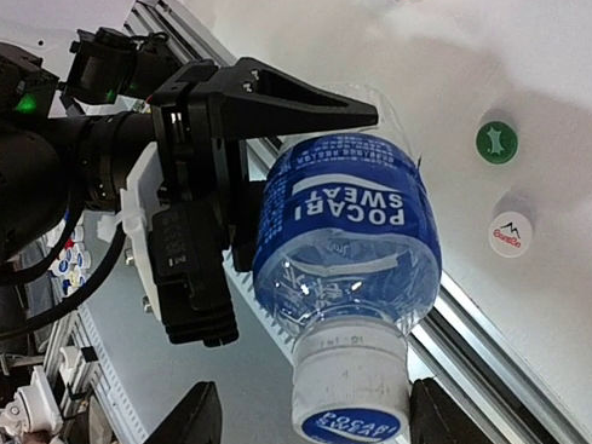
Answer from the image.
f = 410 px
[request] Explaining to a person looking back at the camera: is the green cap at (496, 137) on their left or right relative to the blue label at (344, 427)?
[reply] left
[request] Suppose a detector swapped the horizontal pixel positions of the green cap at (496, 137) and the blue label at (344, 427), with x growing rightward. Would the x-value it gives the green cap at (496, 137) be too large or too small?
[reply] too small
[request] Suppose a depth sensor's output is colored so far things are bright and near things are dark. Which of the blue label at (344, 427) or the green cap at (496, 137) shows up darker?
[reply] the blue label
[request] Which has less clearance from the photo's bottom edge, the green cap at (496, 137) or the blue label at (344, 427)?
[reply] the blue label
